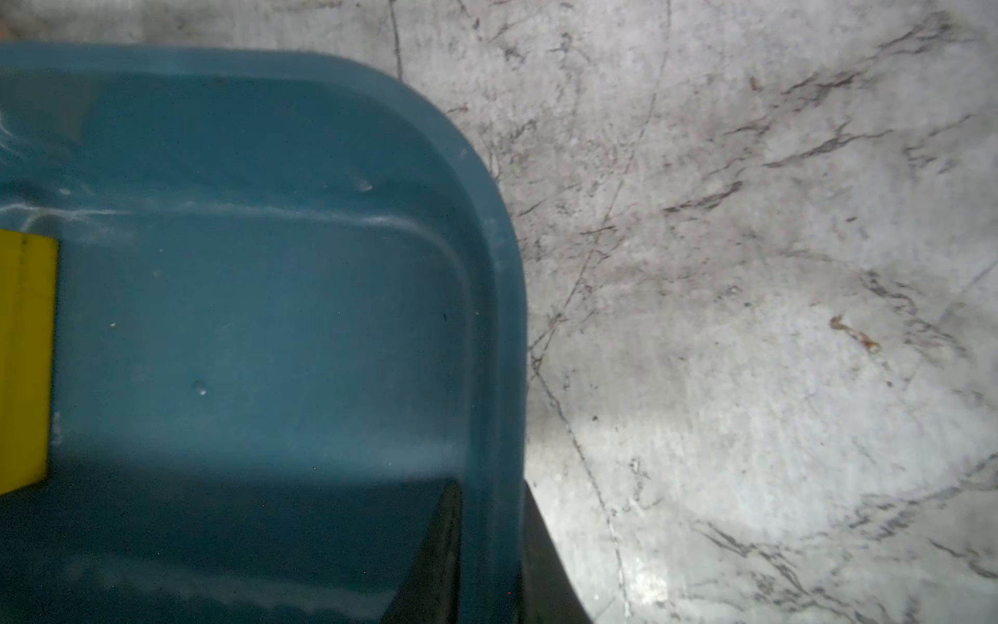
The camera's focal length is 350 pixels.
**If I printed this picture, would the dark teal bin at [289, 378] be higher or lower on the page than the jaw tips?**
higher

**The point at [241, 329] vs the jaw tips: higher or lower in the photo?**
higher

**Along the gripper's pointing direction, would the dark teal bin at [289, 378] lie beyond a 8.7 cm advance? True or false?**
false

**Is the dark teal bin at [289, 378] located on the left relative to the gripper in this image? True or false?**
true

